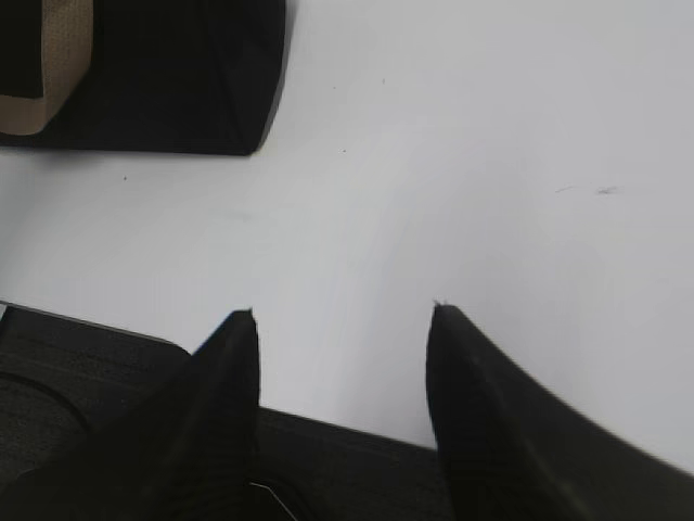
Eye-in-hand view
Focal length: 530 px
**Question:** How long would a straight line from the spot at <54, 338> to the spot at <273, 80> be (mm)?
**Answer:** 1059 millimeters.

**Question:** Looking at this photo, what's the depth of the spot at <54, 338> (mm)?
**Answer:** 1197 millimeters.

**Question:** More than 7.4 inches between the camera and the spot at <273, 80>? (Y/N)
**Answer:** Y.

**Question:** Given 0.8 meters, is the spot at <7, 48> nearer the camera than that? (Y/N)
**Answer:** Y.

